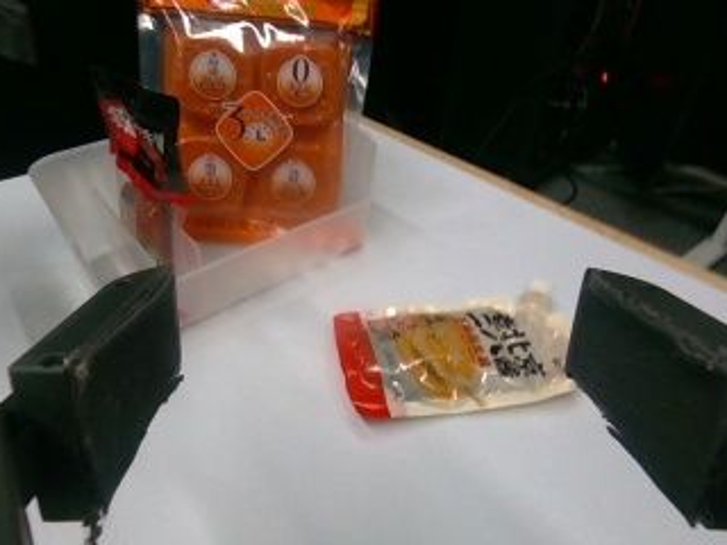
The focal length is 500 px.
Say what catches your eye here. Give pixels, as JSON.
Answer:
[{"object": "clear tray", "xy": [219, 278]}]

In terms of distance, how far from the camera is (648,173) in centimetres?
162.7

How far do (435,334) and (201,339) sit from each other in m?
0.16

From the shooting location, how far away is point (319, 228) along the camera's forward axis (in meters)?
0.37

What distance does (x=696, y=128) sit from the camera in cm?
176.5

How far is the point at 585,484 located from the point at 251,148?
0.32m

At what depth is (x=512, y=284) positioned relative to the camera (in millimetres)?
403

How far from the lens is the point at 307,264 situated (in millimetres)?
393

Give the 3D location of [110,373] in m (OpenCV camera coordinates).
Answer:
(-0.035, 0.014, 0.066)

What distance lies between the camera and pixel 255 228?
417 millimetres

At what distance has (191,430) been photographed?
280 mm

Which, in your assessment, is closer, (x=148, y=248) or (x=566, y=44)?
(x=148, y=248)

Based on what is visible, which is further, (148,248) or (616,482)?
(148,248)

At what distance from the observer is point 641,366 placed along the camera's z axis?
7.9cm

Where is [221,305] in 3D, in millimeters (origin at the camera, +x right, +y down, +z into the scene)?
(-103, 24, 352)

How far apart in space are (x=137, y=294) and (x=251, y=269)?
275mm

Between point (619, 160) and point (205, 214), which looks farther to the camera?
point (619, 160)

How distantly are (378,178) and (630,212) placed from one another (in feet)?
4.90
